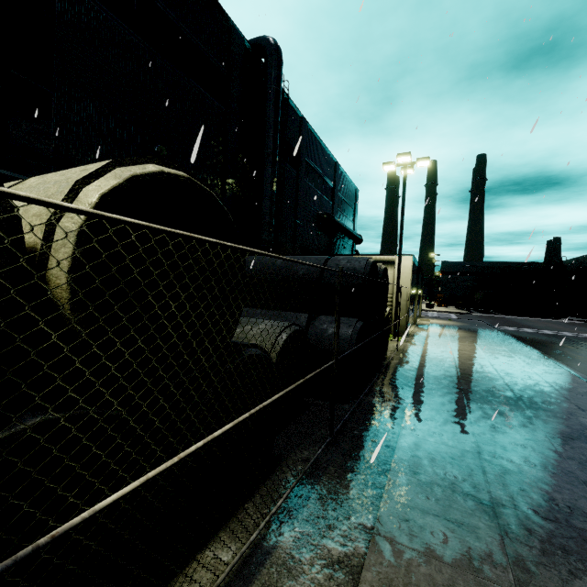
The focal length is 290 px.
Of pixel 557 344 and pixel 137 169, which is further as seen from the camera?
pixel 557 344

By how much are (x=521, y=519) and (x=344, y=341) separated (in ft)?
13.8

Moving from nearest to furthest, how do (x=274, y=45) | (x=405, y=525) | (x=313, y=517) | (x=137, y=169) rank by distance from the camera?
(x=137, y=169) → (x=405, y=525) → (x=313, y=517) → (x=274, y=45)

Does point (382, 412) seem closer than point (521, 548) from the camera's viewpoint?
No

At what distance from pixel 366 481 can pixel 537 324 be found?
42.1 m

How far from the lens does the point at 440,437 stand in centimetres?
533

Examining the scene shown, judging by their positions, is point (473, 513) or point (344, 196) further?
point (344, 196)

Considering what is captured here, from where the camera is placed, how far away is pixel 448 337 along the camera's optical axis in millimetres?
17844

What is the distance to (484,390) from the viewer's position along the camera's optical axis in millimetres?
8156

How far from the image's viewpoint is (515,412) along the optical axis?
263 inches

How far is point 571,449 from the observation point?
5.13 meters

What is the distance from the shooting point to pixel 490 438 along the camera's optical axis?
536cm

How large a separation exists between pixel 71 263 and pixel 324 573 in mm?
3477

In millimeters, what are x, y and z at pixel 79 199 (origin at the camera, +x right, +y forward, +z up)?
(-1384, 1896, 607)

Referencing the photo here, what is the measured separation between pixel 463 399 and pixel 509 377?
3657mm

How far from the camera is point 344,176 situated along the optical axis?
103 ft

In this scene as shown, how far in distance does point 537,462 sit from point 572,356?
1539cm

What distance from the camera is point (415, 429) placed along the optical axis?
5.56 metres

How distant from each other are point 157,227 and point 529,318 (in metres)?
57.0

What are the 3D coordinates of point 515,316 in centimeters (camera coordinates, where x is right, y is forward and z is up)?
(3589, 4756, -379)

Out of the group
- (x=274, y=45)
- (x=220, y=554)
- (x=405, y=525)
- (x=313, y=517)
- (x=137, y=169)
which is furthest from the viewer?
(x=274, y=45)

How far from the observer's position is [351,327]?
288 inches

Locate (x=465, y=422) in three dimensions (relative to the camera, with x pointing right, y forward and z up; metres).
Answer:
(3.52, 6.01, -2.64)
